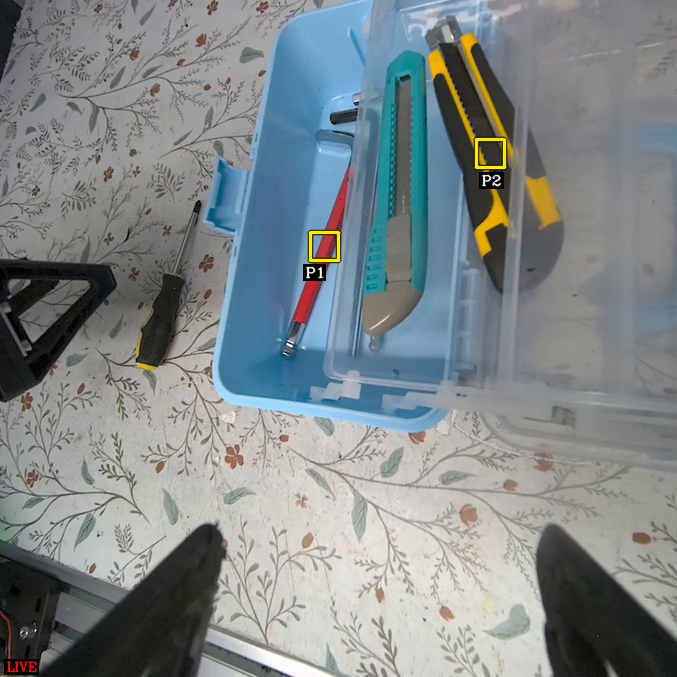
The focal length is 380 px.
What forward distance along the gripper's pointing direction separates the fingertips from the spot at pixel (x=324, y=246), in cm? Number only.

24.4

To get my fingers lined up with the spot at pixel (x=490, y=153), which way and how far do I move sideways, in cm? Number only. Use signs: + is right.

5.8

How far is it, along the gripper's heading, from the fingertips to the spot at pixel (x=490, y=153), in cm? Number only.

14.6

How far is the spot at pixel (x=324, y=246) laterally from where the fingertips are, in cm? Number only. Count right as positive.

-4.2

